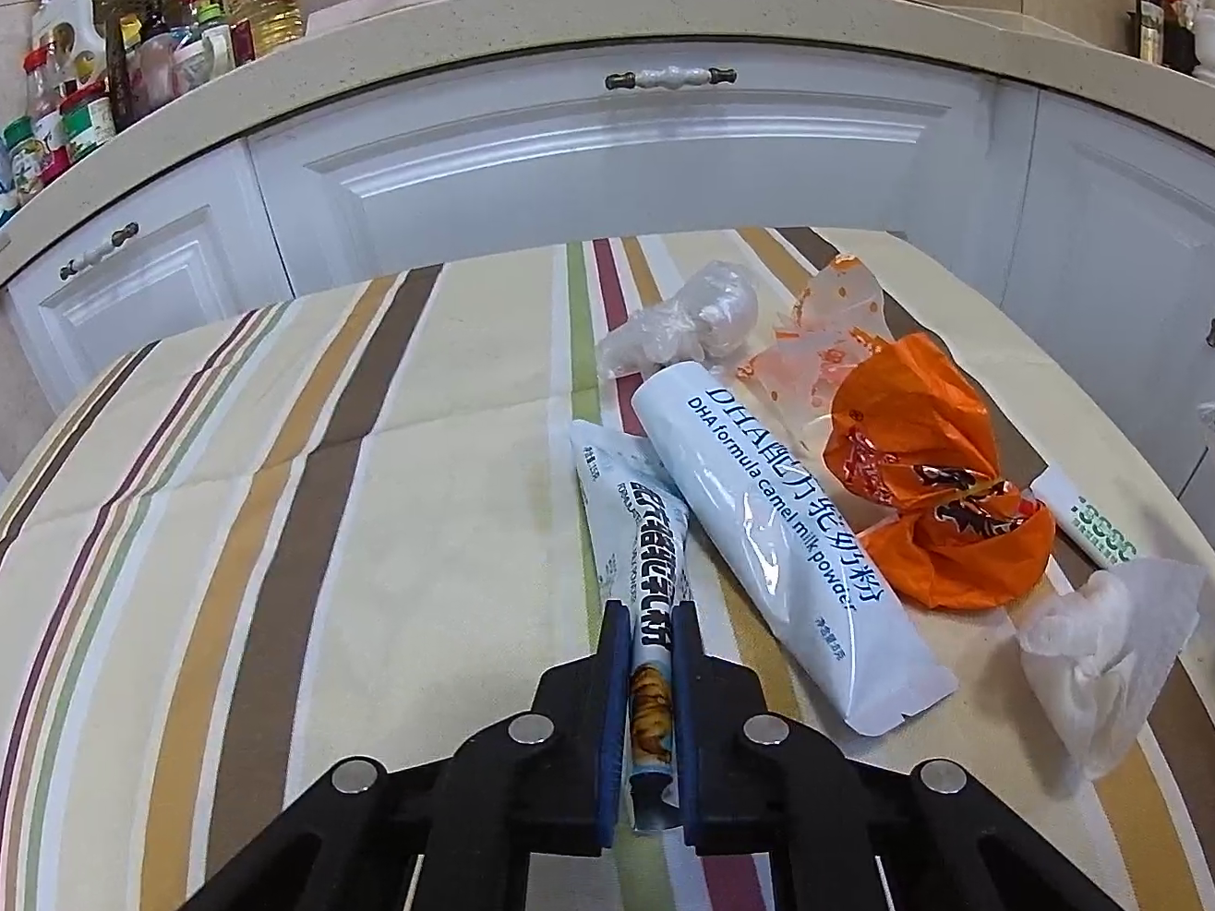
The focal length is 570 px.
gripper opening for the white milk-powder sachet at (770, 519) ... 34 millimeters
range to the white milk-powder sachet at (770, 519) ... 161 millimeters
